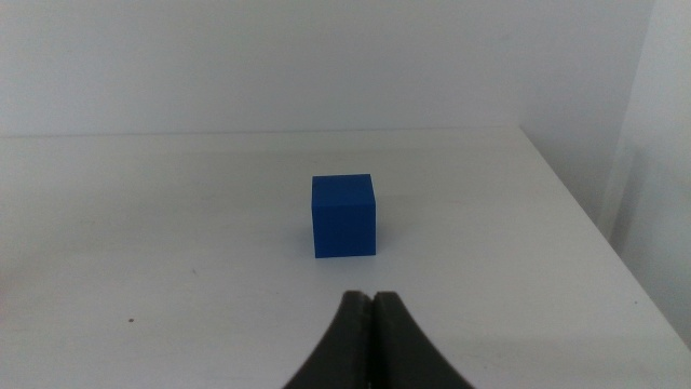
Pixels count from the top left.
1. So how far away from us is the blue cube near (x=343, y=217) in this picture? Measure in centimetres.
38.4 centimetres
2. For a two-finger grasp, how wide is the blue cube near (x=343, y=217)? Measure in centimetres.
4.9 centimetres
